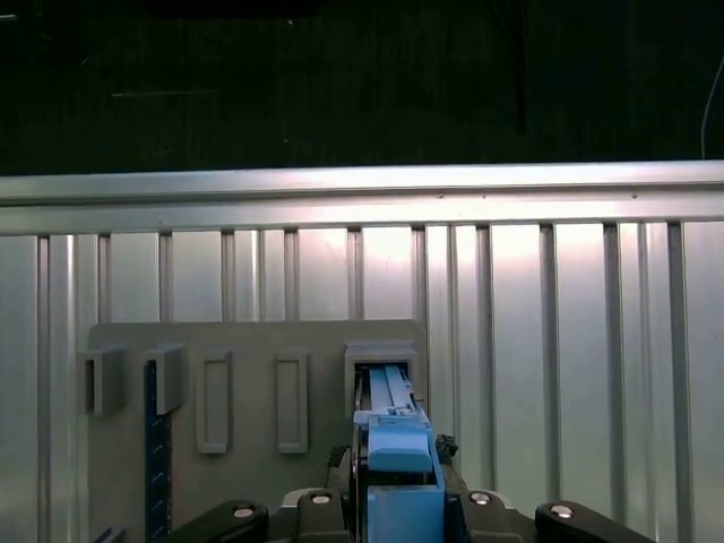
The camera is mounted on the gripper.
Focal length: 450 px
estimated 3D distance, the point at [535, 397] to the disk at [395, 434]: 7 inches
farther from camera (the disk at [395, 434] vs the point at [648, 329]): the point at [648, 329]
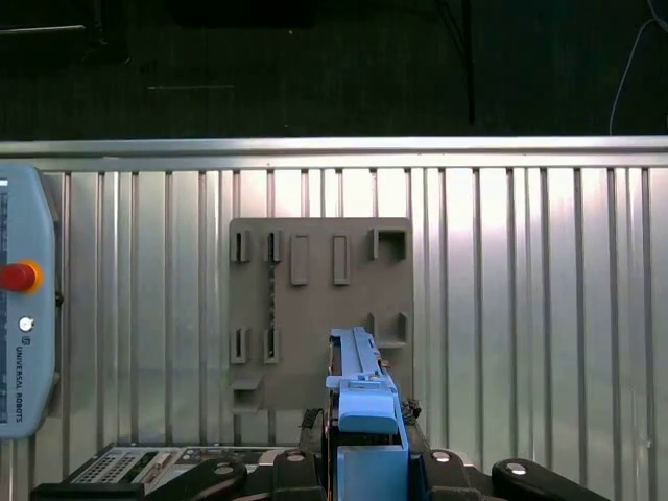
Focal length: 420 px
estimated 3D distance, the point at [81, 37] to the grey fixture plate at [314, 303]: 51 inches
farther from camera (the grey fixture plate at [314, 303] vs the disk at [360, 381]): the grey fixture plate
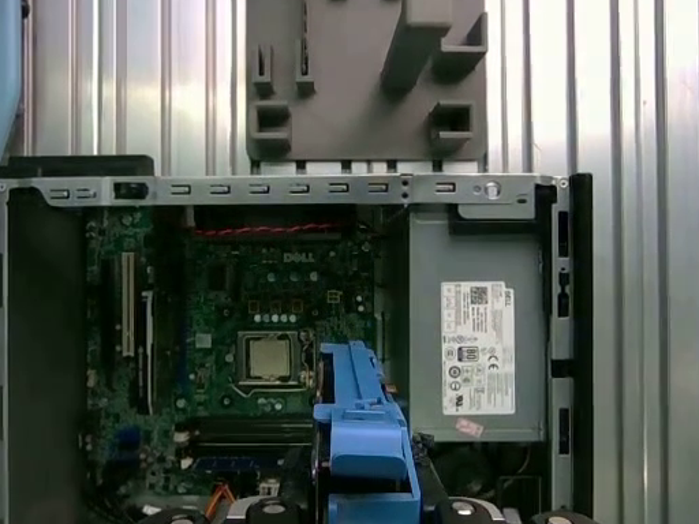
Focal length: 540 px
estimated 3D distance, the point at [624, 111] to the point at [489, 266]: 11 inches
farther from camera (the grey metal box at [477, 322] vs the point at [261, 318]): the point at [261, 318]
